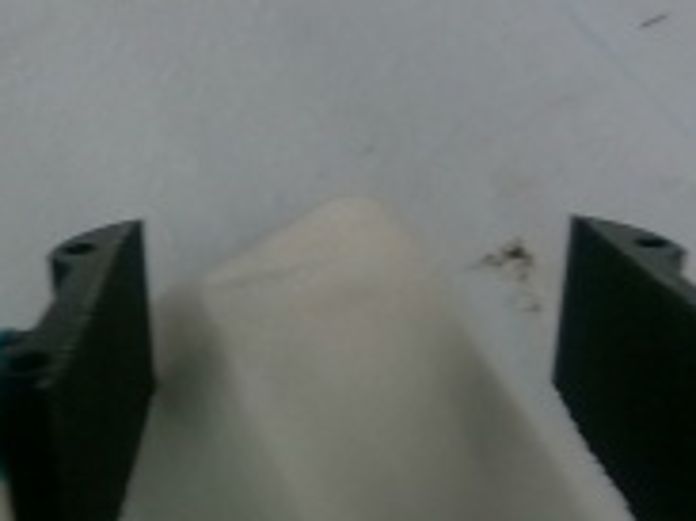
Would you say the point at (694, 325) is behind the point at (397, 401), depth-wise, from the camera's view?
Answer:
No.
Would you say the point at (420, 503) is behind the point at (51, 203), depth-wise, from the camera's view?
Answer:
No.
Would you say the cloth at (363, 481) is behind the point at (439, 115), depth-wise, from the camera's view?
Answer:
No.
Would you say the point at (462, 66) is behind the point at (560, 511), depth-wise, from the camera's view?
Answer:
Yes.
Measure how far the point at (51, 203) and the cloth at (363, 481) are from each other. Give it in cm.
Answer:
7 cm.
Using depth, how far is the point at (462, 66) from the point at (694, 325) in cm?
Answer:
9 cm.
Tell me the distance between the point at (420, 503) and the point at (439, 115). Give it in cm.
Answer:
7 cm.
